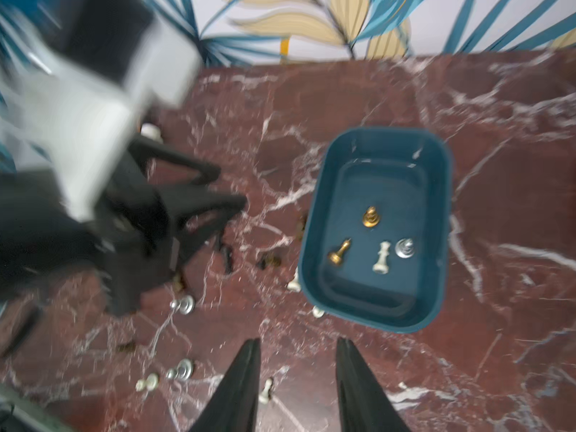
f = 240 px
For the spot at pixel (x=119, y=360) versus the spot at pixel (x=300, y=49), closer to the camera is the spot at pixel (x=119, y=360).
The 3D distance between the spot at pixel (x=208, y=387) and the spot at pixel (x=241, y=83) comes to 54.8 cm.
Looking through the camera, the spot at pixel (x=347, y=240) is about 35.7 cm away.
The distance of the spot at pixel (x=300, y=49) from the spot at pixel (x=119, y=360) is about 64.7 cm.
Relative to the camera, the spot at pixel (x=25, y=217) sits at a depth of 10.8 cm.
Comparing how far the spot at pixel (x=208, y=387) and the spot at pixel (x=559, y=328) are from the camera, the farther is the spot at pixel (x=208, y=387).
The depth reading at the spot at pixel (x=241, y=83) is 55.3 cm.
